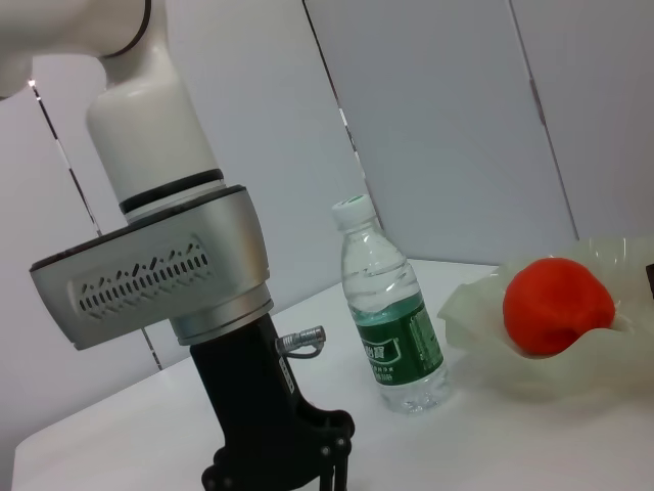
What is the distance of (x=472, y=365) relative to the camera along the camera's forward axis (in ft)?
1.788

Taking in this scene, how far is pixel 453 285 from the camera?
769 millimetres

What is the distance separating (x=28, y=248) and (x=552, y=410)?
26.34 inches

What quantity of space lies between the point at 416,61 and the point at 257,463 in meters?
0.568

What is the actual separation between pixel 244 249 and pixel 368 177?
68.5cm

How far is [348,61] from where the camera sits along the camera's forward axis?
0.905m

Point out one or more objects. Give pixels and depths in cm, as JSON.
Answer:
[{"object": "orange", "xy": [557, 304], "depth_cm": 49.1}, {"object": "plate", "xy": [476, 307], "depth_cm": 55.6}, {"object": "bottle", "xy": [393, 319], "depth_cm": 47.8}]

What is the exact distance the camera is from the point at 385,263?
480 mm

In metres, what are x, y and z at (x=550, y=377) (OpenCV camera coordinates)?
(0.152, 0.092, 0.437)

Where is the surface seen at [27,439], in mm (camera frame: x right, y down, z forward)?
(-384, 241, 783)

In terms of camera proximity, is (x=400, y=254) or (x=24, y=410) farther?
(x=24, y=410)

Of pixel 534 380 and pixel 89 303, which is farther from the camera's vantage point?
pixel 534 380

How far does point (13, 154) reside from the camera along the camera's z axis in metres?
0.789

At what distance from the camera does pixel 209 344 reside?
13.17 inches

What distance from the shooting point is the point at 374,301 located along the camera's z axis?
0.478 m

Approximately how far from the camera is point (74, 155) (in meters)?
0.822

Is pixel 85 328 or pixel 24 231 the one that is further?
pixel 24 231

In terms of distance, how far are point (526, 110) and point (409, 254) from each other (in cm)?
37.4
